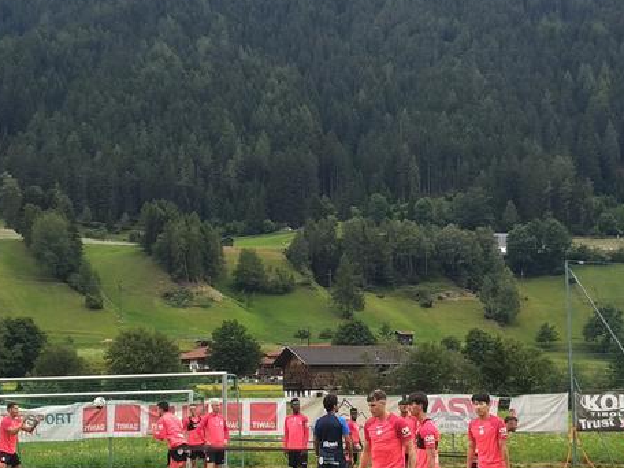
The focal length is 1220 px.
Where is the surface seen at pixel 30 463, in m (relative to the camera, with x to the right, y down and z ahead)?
(-8.43, 6.87, 36.16)

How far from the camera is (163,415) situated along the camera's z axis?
2677 cm

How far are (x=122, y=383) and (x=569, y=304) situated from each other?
36.1 m

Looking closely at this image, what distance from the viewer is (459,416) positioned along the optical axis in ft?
143

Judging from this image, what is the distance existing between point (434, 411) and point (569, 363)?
803 cm

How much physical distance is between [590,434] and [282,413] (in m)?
11.0

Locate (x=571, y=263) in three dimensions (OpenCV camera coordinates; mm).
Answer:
(9244, 1067, 43872)

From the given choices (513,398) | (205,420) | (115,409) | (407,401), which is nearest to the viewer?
(407,401)

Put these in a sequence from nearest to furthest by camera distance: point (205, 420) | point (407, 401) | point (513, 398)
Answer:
point (407, 401) → point (205, 420) → point (513, 398)

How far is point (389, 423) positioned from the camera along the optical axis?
14884 millimetres

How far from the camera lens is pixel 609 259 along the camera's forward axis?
48.0 meters

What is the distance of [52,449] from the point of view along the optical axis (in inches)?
1443

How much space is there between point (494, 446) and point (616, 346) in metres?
23.8

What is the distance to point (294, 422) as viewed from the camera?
2772cm

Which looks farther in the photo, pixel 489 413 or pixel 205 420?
pixel 205 420

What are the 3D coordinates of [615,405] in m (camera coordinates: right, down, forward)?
(10.35, 5.89, 41.93)

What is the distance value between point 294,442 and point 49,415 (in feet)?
35.9

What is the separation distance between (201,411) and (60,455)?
432 inches

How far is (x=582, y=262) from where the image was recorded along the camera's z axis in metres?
45.6

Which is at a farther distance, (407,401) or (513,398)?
(513,398)

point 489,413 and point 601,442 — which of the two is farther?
point 601,442

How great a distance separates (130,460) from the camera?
36560 mm

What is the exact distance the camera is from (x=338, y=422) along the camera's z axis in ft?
68.5
